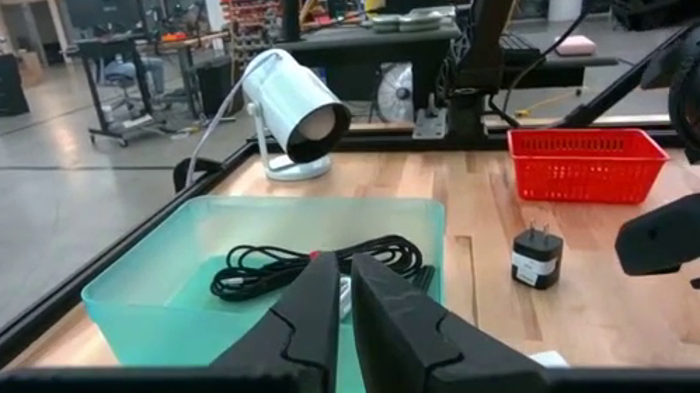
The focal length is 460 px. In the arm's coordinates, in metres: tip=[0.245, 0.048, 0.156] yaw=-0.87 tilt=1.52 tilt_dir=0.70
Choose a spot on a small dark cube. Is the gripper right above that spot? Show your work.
Small dark cube: at (536, 258)
Spot straight below the gripper: below the image
Error right in the image: about 0.182 m
Error up in the image: about 0.257 m
Image right, in the arm's axes = (cos(yaw), sin(yaw)) = (cos(-0.87), sin(-0.87)) = (0.645, -0.764)
Image up, in the arm's axes = (-sin(yaw), cos(yaw)) = (0.764, 0.645)
Move = error right * image right + error up * image up = 0.182 * (0.645, -0.764) + 0.257 * (0.764, 0.645) = (0.314, 0.027) m
New position = tip + move = (0.245, 0.048) + (0.314, 0.027) = (0.559, 0.075) m
Distance to move = sqrt(0.314^2 + 0.027^2) = 0.315 m
Lined up (within 0.02 m)? 0.315 >= 0.02, so no
